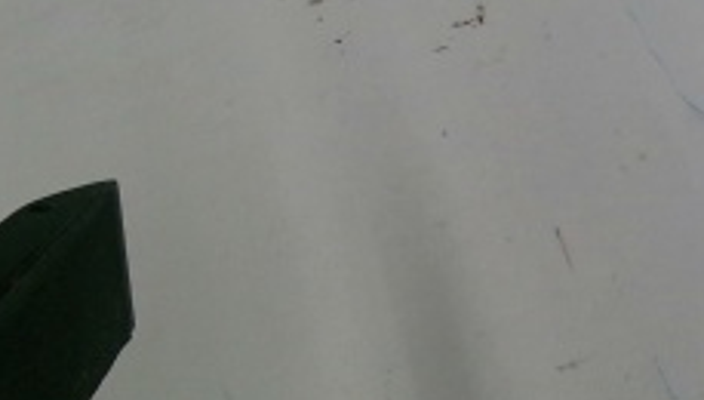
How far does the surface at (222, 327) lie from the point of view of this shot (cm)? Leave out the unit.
23.5

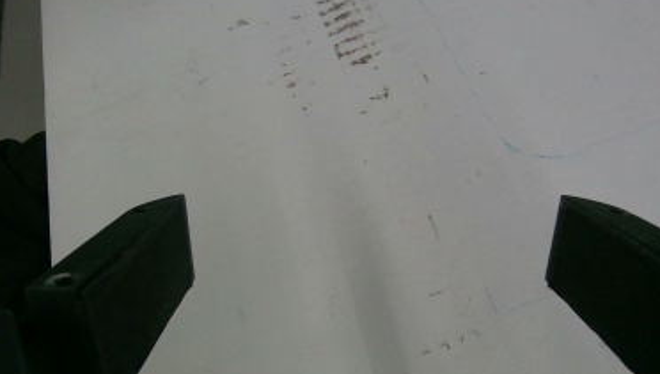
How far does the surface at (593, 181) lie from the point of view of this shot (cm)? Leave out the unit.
23.2

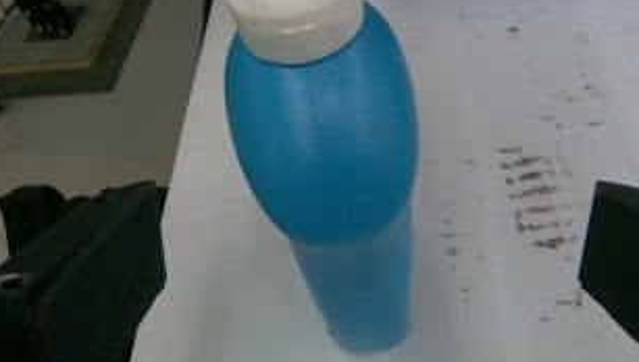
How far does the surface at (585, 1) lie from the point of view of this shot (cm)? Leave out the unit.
34.9

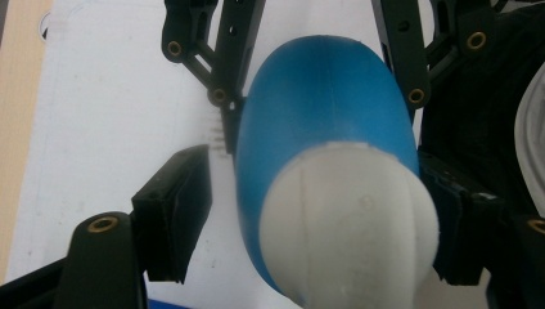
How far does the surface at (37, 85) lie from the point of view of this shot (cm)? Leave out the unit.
38.8

